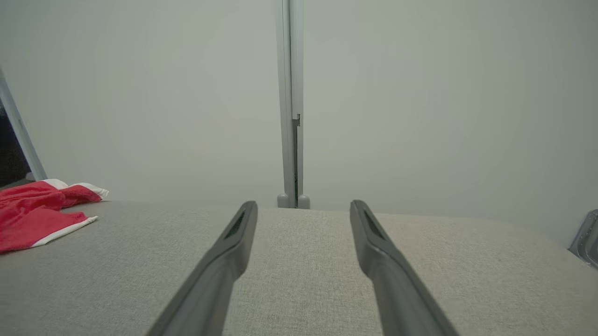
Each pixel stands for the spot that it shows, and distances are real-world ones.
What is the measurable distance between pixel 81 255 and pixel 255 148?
522 millimetres

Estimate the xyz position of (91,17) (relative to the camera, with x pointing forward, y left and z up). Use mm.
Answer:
(650, 621, 512)

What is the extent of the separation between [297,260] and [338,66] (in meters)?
0.543

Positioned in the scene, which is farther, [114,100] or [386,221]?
[114,100]

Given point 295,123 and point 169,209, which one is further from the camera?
point 295,123

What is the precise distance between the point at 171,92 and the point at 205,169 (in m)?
0.265

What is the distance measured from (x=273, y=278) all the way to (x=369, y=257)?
21.6 cm

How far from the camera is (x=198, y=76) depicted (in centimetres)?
68.4

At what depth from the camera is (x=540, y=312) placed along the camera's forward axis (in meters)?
0.230

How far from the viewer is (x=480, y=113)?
62.2cm

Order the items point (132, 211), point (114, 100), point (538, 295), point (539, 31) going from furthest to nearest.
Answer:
point (114, 100) → point (539, 31) → point (132, 211) → point (538, 295)

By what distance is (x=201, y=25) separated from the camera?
628mm

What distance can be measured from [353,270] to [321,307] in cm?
7.0

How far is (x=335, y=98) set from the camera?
0.657 metres

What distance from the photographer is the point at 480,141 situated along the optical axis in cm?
65.1

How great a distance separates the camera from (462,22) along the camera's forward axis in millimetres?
544

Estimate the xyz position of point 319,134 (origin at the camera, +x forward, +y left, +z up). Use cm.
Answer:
(70.6, -6.3, 16.5)

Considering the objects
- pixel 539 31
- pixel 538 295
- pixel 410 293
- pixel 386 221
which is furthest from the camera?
pixel 539 31

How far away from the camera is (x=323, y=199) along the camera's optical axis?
2.621 ft

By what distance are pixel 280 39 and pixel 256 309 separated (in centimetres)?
65.1

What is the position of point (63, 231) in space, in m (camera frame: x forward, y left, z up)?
(0.363, 0.384, -0.071)

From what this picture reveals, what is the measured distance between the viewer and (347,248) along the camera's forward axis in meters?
0.328

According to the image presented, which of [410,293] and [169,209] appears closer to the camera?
[410,293]
